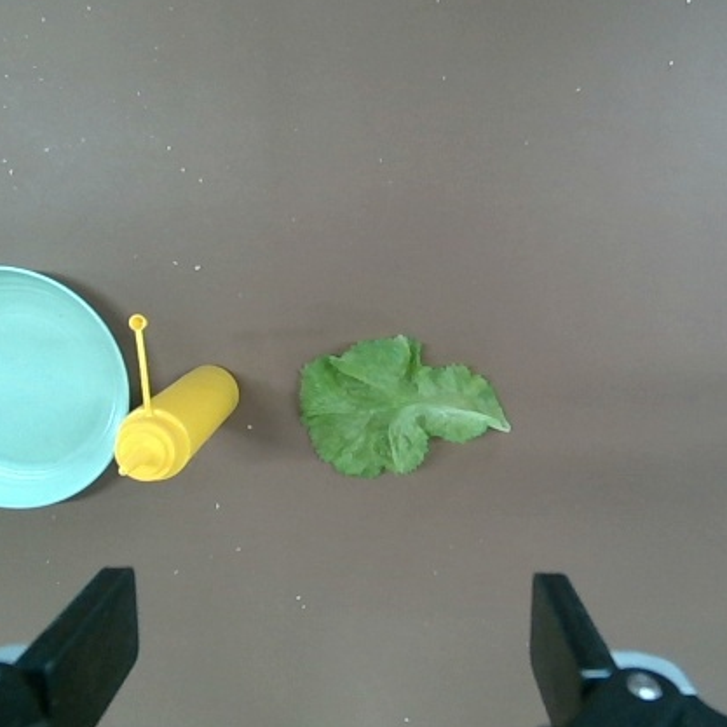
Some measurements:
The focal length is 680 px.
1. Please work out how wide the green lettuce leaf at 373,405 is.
Around 141 mm across.
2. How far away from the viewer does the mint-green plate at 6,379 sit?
I'd say 552 mm.
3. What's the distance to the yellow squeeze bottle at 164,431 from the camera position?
It's about 409 mm away.
